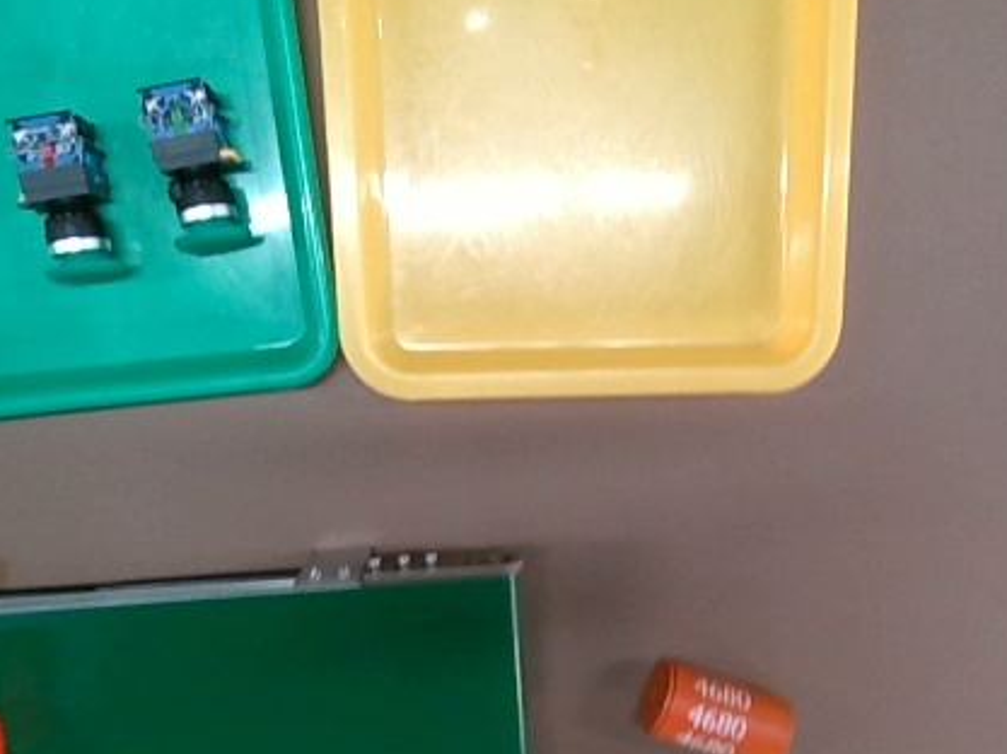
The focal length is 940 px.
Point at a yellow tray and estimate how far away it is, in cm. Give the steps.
Location: (590, 117)
Edge pixels: (329, 160), (848, 160)
Span in pixels = 848 - 329 = 519 px
Physical span ≈ 26.6 cm
Depth = focal length · physical span / span in pixels = 940 · 26.6 / 519 = 48.2 cm
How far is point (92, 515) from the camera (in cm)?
52.8
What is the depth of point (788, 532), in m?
0.551
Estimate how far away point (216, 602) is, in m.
0.472
